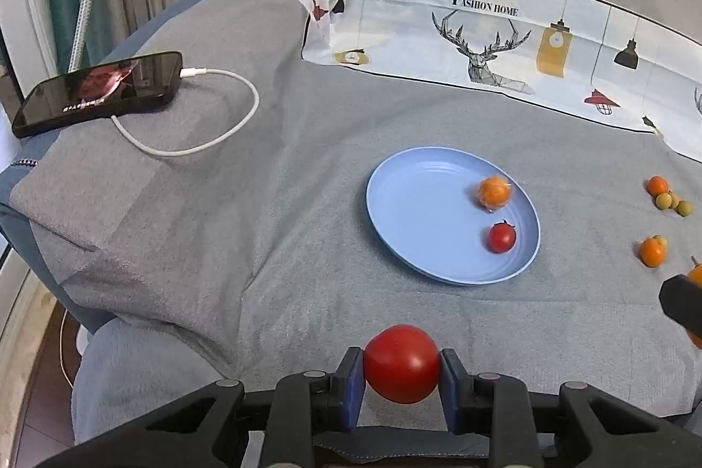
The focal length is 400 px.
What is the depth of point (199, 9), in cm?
34.4
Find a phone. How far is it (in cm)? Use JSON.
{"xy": [99, 90], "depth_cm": 23.2}
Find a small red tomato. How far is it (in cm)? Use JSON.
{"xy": [502, 236], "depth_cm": 41.8}
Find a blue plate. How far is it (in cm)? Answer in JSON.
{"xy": [415, 203], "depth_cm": 44.3}
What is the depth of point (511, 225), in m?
0.425
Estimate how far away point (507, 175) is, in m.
0.474
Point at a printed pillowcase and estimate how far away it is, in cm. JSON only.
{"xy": [549, 48], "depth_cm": 67.1}
